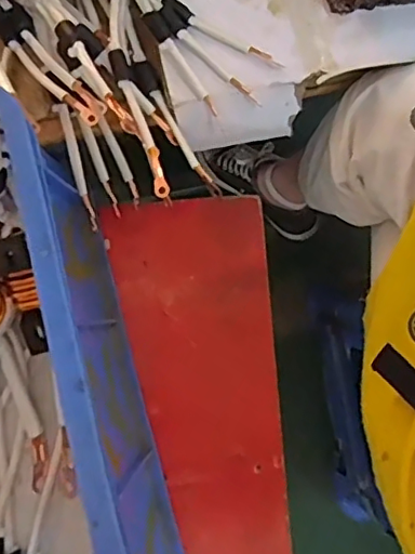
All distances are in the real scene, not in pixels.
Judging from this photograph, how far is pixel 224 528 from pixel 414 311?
0.255 meters

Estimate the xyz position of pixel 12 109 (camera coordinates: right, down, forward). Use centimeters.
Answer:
(-13.7, -12.0, 43.5)

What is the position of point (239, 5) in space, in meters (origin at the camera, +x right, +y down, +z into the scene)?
(0.028, -0.254, 0.541)

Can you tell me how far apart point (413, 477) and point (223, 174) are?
557mm

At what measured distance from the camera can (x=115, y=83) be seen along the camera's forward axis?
1.718 ft

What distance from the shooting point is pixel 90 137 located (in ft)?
1.887

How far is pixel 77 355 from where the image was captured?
16.62 inches

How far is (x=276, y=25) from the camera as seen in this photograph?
538 mm

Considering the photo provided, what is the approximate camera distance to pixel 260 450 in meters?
0.604

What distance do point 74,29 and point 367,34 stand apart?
0.266m

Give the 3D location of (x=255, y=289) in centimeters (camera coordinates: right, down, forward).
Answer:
(4.8, 0.8, 61.9)

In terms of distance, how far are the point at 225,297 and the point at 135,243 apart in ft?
0.333

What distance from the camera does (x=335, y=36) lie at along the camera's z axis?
1.760 feet

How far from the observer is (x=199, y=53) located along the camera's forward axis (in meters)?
0.534

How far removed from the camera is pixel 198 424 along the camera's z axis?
1.997ft

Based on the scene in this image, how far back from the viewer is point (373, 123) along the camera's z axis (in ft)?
1.627

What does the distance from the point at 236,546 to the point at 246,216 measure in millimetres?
290

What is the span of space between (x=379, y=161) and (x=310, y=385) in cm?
88.2
